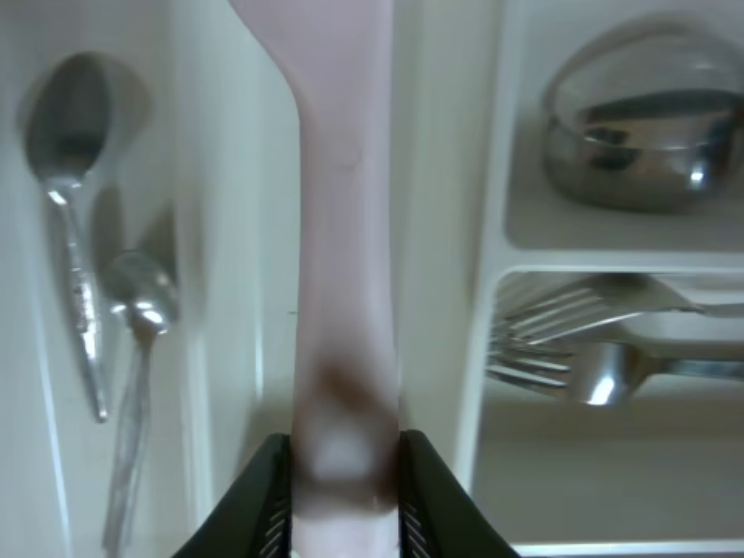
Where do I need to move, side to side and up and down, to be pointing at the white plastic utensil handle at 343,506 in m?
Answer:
0.000 metres left and 0.005 metres down
